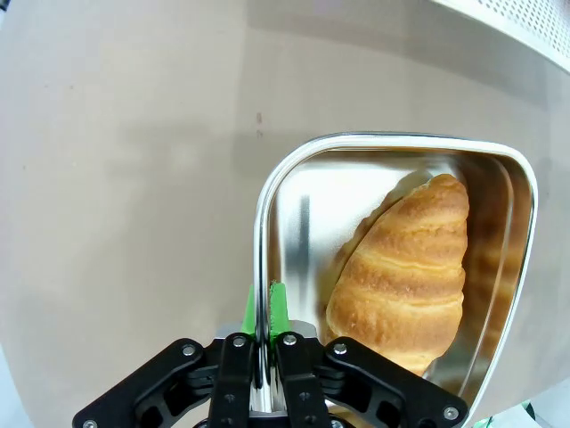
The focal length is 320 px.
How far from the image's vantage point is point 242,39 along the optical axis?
0.271 meters

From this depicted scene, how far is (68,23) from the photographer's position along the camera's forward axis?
0.798 ft

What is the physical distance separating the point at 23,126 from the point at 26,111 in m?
0.016

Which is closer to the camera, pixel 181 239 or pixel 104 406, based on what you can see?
pixel 104 406

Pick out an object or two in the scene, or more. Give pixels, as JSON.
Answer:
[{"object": "croissant", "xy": [406, 267]}]

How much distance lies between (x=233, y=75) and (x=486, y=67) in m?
0.297

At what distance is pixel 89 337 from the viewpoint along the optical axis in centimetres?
29.2

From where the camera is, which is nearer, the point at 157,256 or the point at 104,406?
the point at 104,406

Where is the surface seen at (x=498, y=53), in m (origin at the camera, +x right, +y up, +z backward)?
(0.277, 0.210, -0.301)

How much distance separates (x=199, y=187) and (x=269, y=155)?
70 mm

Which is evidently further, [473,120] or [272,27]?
[473,120]

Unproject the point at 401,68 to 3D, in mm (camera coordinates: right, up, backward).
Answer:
(127, 158, -292)

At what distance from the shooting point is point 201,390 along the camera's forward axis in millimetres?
100

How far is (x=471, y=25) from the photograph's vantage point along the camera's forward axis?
29.3 centimetres

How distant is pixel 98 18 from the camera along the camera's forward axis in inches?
9.76

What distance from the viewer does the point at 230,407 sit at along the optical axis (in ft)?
0.249

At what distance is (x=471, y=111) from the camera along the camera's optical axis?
30.7 centimetres

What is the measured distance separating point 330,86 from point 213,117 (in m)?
0.114
